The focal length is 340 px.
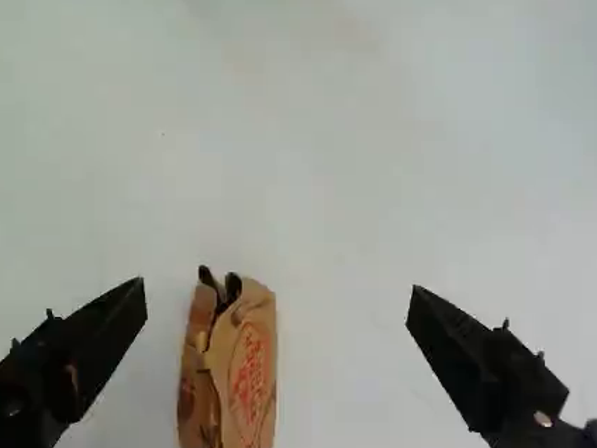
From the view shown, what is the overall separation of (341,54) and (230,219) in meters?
0.609

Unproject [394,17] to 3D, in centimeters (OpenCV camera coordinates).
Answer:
(30.8, -66.7, 108.9)

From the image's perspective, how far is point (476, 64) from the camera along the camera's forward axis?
43.63 inches

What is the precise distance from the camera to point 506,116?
1075 mm

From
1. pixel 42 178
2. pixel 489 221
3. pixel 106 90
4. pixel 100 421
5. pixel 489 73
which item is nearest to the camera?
pixel 100 421

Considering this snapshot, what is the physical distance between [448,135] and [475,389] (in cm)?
100.0

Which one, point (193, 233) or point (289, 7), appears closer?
point (193, 233)

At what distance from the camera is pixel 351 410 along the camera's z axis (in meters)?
0.749

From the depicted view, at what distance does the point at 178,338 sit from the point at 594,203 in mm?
1234

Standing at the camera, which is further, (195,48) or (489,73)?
(489,73)

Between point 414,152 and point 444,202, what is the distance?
0.158m

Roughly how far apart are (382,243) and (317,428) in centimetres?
44.6

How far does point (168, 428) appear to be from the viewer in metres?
0.660

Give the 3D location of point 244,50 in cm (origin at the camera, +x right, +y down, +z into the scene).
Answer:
(-15.6, -49.3, 93.2)

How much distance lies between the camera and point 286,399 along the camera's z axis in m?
0.726

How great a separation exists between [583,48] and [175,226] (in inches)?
60.54

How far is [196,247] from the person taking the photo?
30.07 inches

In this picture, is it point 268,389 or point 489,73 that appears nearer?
point 268,389

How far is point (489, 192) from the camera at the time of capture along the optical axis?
982 millimetres

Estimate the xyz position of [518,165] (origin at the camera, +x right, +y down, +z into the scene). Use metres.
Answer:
(0.647, -0.174, 1.032)

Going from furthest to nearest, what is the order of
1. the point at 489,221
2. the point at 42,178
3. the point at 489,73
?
the point at 489,73, the point at 489,221, the point at 42,178

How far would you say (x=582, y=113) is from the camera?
114.9cm

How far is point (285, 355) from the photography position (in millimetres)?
749
